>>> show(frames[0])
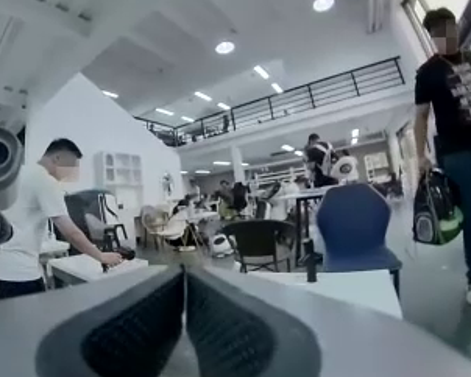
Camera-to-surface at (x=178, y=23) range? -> About 552 cm
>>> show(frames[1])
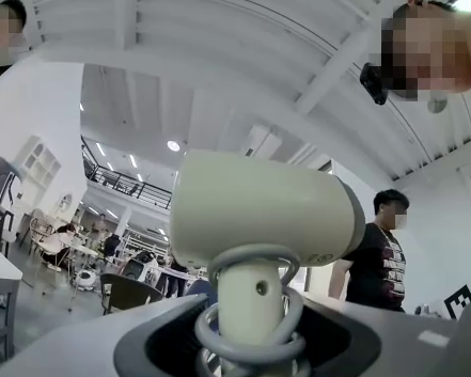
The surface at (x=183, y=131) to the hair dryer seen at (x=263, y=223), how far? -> About 766 cm
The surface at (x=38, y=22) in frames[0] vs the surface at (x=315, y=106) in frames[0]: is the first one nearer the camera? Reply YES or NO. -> YES
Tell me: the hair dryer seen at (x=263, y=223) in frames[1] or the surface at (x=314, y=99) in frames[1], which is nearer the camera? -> The hair dryer seen at (x=263, y=223) in frames[1]
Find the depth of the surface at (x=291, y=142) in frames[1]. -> About 553 cm
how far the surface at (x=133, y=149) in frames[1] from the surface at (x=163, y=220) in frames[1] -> About 331 cm
